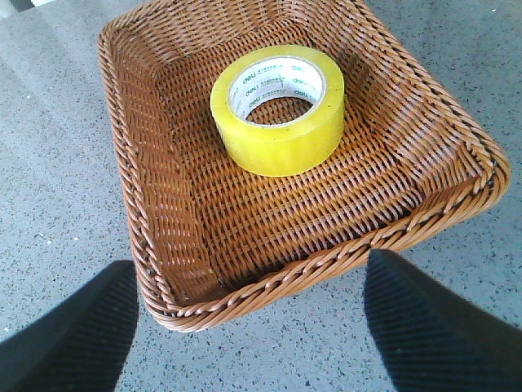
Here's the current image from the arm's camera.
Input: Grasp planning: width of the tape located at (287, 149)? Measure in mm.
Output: I'd put it at 107 mm.
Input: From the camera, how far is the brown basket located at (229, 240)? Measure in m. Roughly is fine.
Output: It's 0.31 m away.
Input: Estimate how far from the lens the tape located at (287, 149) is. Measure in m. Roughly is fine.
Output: Roughly 0.31 m from the viewpoint.
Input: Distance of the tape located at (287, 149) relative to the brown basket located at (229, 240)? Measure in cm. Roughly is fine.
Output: ~8 cm
